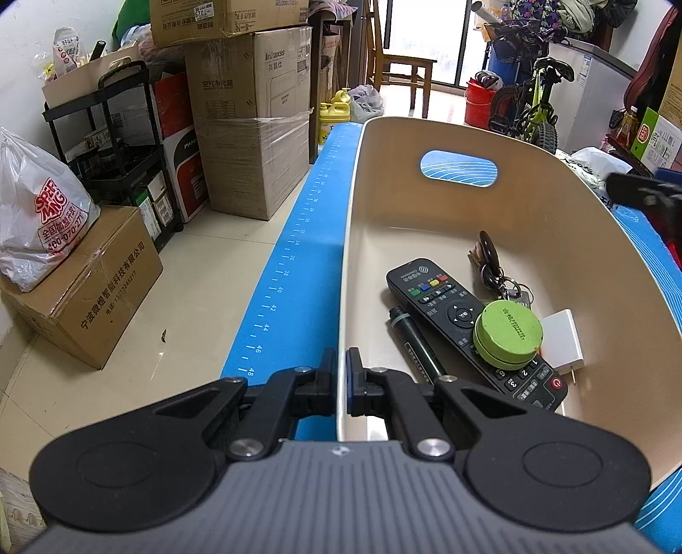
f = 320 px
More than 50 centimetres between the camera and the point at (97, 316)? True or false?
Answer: true
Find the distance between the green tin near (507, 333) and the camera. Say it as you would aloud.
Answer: nineteen centimetres
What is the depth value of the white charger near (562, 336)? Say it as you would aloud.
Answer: twenty-one centimetres
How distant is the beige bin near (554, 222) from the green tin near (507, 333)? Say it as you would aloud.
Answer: fifteen centimetres
